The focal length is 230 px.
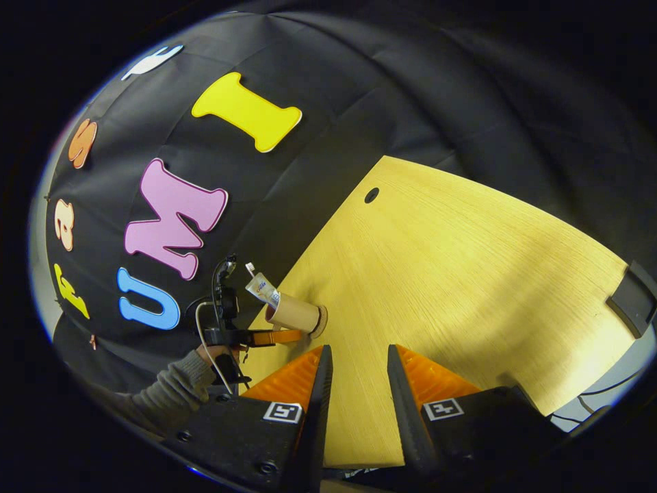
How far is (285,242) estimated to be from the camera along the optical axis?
704mm

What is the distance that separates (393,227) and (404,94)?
0.493 meters

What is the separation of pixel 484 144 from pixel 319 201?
525 mm

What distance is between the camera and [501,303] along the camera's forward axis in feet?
0.546

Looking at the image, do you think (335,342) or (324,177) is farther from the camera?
(324,177)

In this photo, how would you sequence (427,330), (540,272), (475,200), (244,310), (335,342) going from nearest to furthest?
(540,272) < (427,330) < (475,200) < (335,342) < (244,310)

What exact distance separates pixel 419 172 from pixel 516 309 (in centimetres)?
36.7

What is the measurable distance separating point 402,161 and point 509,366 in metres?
0.538

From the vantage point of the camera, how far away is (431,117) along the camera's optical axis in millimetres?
476

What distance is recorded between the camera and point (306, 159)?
569 mm

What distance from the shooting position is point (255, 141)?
50.0cm

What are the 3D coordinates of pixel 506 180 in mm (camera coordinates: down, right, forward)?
(-223, 497, 446)

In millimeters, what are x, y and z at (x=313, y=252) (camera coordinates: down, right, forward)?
(20, -48, 677)

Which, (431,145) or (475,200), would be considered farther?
(431,145)

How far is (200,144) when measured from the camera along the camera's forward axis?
0.454 metres

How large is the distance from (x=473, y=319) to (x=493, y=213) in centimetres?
15.4

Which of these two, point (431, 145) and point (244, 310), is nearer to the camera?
point (431, 145)

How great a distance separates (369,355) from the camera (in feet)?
0.945

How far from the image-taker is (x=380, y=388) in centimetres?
23.5

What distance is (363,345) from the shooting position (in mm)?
309

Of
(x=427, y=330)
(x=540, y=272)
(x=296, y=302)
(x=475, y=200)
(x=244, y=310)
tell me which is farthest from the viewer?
(x=244, y=310)

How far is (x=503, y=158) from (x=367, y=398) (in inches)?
27.21

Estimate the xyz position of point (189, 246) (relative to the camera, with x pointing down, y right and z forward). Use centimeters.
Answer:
(-0.5, -44.3, 59.8)
